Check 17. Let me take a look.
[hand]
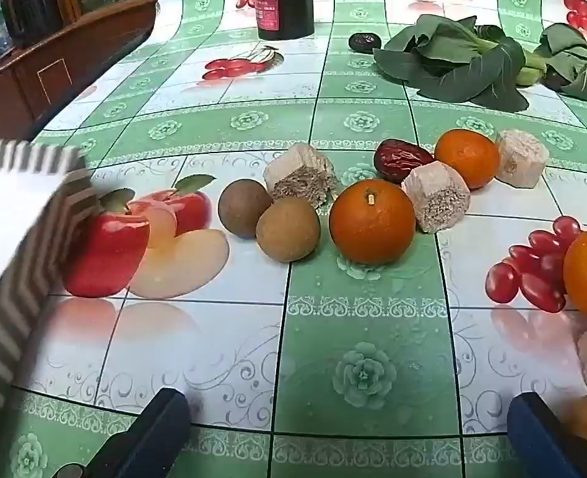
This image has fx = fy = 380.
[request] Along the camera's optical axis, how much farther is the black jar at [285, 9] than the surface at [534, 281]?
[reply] 18.9 centimetres
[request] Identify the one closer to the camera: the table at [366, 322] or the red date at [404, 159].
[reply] The table
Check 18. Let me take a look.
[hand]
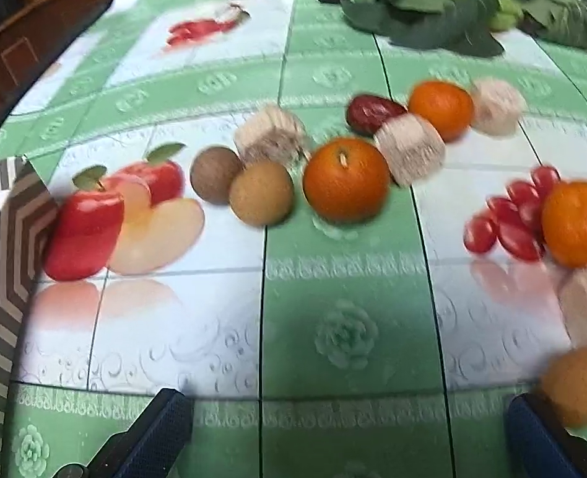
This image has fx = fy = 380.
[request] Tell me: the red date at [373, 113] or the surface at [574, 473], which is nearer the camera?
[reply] The surface at [574, 473]
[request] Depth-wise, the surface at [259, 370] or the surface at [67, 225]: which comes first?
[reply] The surface at [259, 370]
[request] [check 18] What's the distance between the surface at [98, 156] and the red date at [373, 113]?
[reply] 14.8 centimetres
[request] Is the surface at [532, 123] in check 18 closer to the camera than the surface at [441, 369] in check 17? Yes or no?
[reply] No
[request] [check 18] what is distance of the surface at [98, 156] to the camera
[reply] 19.3 centimetres
